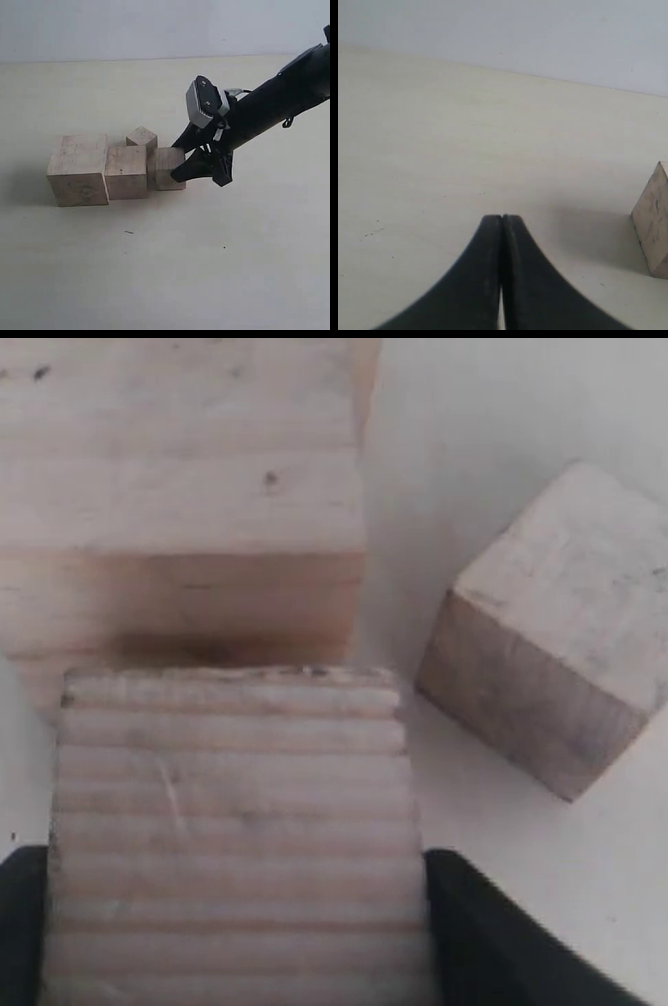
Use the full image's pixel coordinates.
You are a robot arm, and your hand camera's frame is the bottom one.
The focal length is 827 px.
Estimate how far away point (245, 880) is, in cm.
9.5
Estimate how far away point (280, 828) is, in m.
0.098
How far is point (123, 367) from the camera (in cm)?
13.5
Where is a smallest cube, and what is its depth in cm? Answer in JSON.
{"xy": [588, 626], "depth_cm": 13.4}
